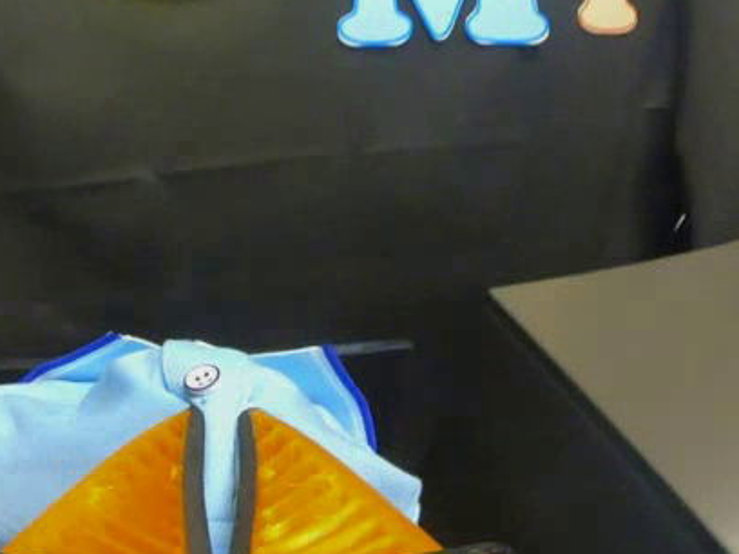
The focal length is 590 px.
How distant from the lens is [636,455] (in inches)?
11.59

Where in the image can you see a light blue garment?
(49,440)

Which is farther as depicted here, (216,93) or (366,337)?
(366,337)

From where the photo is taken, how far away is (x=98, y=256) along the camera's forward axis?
74.2cm

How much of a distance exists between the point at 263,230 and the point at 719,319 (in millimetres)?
614

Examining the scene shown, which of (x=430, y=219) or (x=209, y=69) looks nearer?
(x=209, y=69)

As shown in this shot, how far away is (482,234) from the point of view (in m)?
1.005

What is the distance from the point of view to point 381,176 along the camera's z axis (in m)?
0.876

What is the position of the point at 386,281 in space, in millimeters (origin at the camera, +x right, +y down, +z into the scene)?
(28, 9, 960)

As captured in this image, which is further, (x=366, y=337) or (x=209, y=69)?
(x=366, y=337)

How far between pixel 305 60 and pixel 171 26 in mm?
192

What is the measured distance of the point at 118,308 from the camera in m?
0.788

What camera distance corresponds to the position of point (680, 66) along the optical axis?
1.061m

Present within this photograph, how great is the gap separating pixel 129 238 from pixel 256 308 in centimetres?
23.0

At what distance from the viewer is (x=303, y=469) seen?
0.120m

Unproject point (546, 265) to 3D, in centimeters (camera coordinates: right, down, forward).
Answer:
(33.8, -1.4, 110.4)

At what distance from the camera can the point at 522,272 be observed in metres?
1.085

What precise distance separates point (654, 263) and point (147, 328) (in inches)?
26.23
